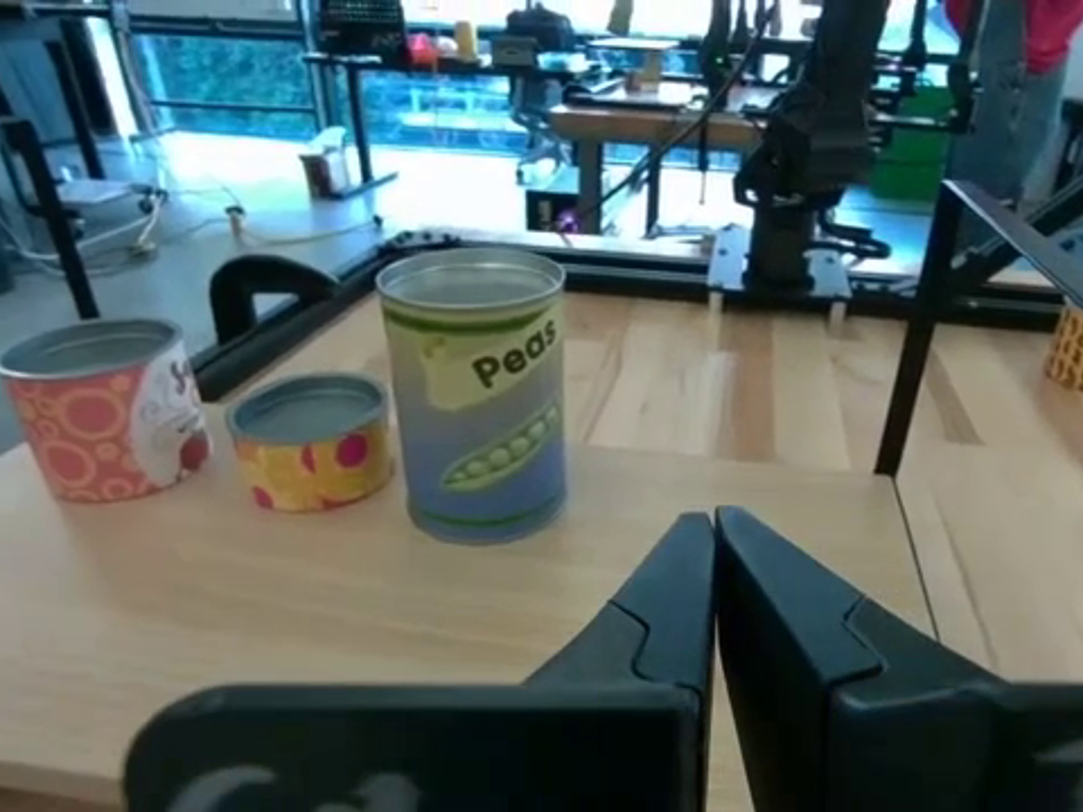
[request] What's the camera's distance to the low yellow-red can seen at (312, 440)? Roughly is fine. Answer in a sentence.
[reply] The distance between the lens and the low yellow-red can seen at (312, 440) is 29cm.
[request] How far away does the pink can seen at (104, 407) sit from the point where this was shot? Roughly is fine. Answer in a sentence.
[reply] The distance from the camera to the pink can seen at (104, 407) comes out to 28cm.
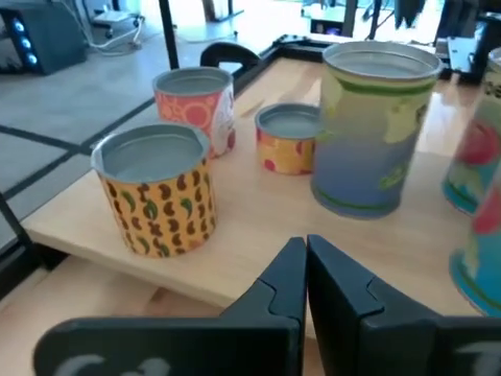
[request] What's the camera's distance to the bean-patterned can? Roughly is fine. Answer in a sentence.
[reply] The distance between the lens and the bean-patterned can is 18cm.
